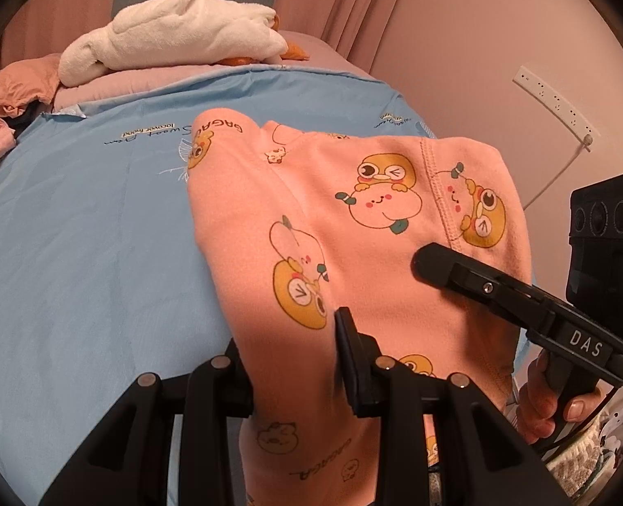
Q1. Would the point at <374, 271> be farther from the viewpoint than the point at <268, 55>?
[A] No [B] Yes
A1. [A]

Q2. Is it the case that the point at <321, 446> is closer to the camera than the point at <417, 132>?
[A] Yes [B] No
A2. [A]

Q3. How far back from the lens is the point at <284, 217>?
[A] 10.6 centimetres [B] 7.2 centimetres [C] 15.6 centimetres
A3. [A]

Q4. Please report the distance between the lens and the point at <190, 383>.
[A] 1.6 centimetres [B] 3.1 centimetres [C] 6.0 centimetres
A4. [C]

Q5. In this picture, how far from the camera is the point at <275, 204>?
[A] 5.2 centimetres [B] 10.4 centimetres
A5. [B]

